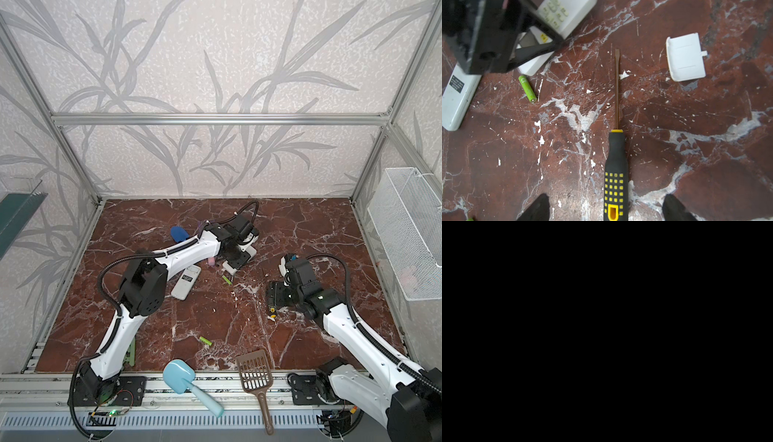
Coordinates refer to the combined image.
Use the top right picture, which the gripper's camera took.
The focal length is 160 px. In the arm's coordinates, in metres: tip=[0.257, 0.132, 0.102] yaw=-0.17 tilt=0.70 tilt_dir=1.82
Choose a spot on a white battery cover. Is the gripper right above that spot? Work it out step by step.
White battery cover: pixel (686, 56)
Going straight down, the gripper lands at: (625, 174)
Offset right in the image ~ 0.069 m
Offset up in the image ~ 0.119 m
Image right, in the arm's axes = (cos(yaw), sin(yaw)) = (cos(-0.17), sin(-0.17)) = (0.986, -0.169)
Image up, in the arm's axes = (-sin(yaw), cos(yaw)) = (0.169, 0.986)
Move = offset right * image right + offset up * image up = 0.069 * (0.986, -0.169) + 0.119 * (0.169, 0.986) = (0.088, 0.106) m
Target = tip + move = (0.257, 0.132) + (0.088, 0.106) = (0.345, 0.238) m
Distance to move = sqrt(0.088**2 + 0.106**2) = 0.138 m
Lined up (within 0.02 m)? 0.138 >= 0.02, so no
